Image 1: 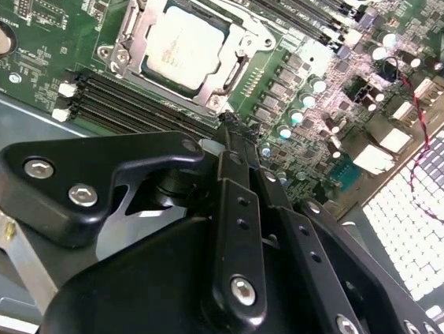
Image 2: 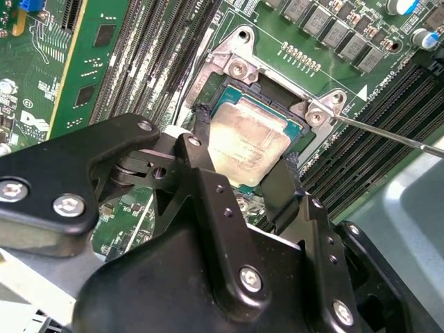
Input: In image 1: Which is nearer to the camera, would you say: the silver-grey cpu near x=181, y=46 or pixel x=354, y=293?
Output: Pixel x=354, y=293.
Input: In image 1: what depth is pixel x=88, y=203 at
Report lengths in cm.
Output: 7.0 cm.
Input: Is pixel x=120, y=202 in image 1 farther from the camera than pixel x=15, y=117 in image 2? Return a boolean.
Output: False
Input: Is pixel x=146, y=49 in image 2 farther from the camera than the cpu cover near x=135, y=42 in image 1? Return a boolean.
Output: False
